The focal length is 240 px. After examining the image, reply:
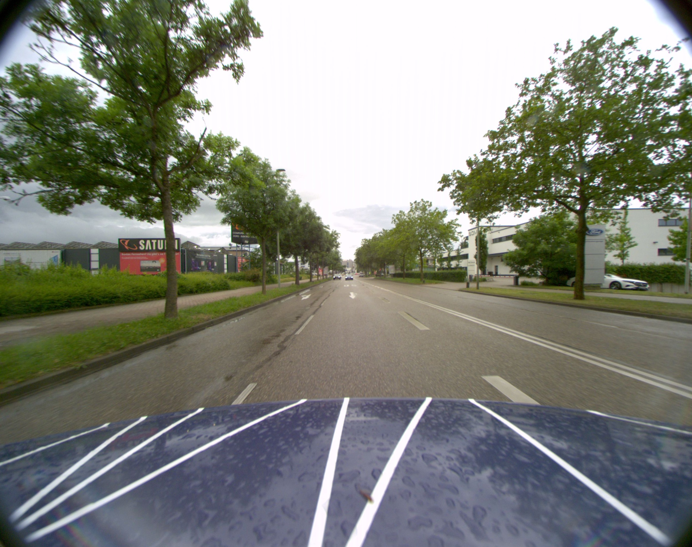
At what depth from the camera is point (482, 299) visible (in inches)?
580

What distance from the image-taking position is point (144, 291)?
44.0 feet

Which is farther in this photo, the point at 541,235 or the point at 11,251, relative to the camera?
the point at 11,251

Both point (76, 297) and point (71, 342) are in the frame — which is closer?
point (71, 342)

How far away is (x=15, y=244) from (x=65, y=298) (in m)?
40.8

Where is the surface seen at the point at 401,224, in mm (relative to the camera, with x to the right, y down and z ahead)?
(7920, -7562, 35755)

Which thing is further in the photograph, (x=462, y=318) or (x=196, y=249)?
(x=196, y=249)

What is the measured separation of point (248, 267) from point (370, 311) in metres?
31.8

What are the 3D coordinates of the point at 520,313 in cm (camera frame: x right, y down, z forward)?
(691, 147, 971)

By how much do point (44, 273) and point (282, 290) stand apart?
12.1 meters

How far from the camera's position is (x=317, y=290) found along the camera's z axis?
79.6 ft

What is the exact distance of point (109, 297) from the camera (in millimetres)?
11331

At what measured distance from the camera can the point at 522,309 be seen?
1089cm

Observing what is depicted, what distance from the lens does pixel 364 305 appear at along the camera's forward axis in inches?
493

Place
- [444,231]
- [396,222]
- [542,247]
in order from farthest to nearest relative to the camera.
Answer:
[396,222] > [444,231] > [542,247]

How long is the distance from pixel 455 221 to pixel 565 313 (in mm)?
29829

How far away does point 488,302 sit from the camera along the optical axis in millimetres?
13391

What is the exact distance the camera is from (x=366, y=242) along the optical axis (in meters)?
69.7

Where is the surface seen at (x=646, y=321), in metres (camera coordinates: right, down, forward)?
(10.41, 1.57, 8.47)

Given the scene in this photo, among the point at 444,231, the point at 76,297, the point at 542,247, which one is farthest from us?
the point at 444,231

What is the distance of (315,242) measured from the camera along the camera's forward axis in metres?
24.5

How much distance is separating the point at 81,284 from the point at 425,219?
3308cm

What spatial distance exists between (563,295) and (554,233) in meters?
8.88
